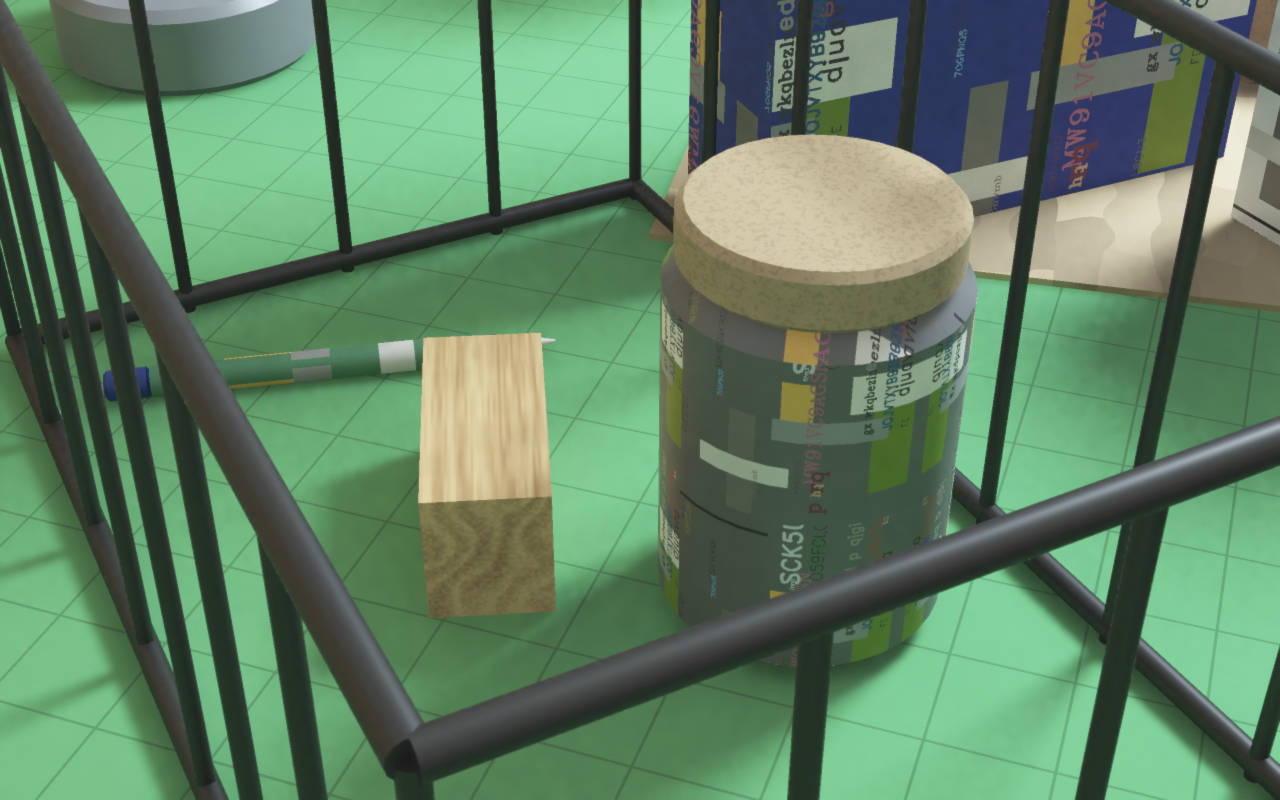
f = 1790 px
closer to camera: the jar @ (809, 374) or point (1227, 620)?

jar @ (809, 374)

Depth estimate for point (387, 132), please. Give it in centimeters. Leave out the unit.

66.3

From where the camera is, is the block @ (485, 477) the more distant one compared to point (1184, 165)?

nope

Give the range difference of point (481, 259) relative to point (650, 441). Give it in centimeters. Leave out the unit.

8.2

Depth reading at point (707, 140) in centimeters? Leave out the unit.

55.8

Could you work out the distance between the jar @ (809, 374) and the block @ (485, 477) in centimeters? Leave out the unit.

9.6

Compute the depth of point (886, 632) in camera coordinates. Give it in centimeters. Leave out the unit.

42.4

